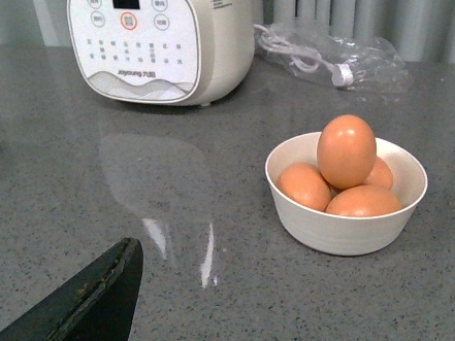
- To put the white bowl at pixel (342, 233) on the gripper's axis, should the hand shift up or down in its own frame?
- Down
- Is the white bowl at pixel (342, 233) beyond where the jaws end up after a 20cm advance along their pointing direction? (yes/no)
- No
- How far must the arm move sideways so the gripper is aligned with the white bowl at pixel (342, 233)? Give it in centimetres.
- Right 4.0cm
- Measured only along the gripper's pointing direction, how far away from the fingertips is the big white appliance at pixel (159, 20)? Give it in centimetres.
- Roughly 36.3cm
